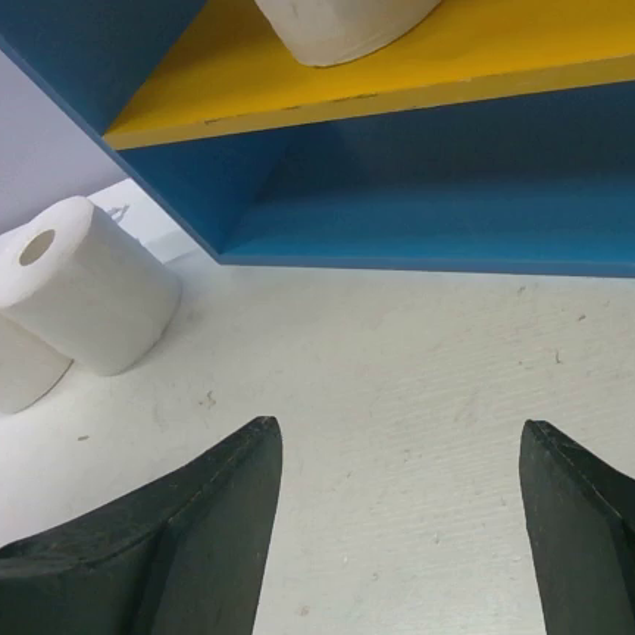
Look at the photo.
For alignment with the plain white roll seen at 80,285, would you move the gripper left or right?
Left, I think.
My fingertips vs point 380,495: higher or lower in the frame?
The fingertips are higher in the frame.
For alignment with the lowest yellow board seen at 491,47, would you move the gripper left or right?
Right, I think.
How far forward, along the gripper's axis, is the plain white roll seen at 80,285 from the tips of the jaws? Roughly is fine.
About 10 inches along the axis.
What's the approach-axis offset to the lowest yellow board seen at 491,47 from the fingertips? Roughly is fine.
Around 8 inches forward.
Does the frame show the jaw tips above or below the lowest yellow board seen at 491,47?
In the frame, the jaw tips are below the lowest yellow board seen at 491,47.
